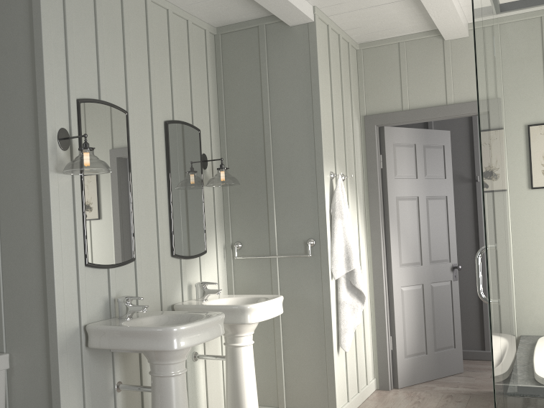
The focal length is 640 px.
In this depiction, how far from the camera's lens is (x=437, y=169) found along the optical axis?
5533 mm

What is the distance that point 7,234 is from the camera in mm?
3019

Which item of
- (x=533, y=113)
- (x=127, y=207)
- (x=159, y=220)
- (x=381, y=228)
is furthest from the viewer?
(x=381, y=228)

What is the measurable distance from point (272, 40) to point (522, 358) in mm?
2978

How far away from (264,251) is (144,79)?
1446 millimetres

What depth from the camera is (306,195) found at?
4.29m

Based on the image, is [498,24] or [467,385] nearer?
[498,24]

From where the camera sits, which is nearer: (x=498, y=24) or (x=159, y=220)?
(x=498, y=24)

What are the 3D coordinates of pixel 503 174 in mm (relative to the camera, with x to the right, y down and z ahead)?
(727, -90, 2065)

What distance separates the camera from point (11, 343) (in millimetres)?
3002

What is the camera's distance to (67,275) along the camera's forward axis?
9.78 feet

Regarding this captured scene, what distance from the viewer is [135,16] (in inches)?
145

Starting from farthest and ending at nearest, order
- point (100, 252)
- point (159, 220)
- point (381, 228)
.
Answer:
point (381, 228), point (159, 220), point (100, 252)

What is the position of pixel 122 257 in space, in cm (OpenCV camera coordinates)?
(-80, 29, 336)

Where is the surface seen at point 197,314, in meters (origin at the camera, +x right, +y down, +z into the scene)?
(-0.39, 0.59, 3.31)

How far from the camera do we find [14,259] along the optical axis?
3.00m

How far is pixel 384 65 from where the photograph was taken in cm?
515

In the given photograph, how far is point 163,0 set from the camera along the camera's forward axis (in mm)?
3941

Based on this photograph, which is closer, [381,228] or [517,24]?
[517,24]

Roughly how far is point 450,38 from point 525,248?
3.24 m

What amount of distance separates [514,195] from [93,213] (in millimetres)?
2002

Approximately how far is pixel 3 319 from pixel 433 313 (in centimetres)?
359

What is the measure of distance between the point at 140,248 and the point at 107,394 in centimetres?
82
